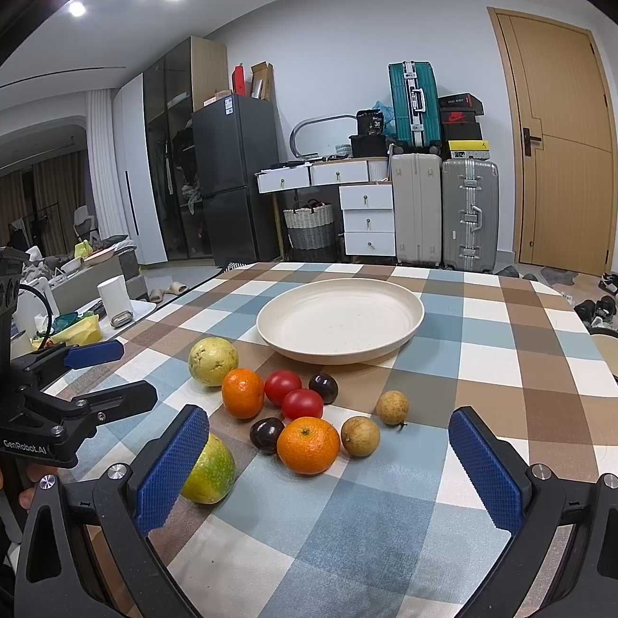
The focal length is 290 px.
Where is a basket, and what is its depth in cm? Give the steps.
Pixel: (311, 224)
Endpoints: (287, 228), (333, 221)
Size in the image = √((333 − 287)² + (228 − 221)²) = 47 px
Actual size ≈ 32.9 cm
Depth = focal length × actual size / size in the image = 290 × 32.9 / 47 = 203.0 cm
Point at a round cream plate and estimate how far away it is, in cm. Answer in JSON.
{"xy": [337, 320], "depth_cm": 36.9}
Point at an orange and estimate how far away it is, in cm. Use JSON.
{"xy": [308, 443], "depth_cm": 17.1}
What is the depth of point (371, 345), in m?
0.312
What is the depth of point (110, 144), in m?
2.201
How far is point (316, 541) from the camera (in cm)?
13.9
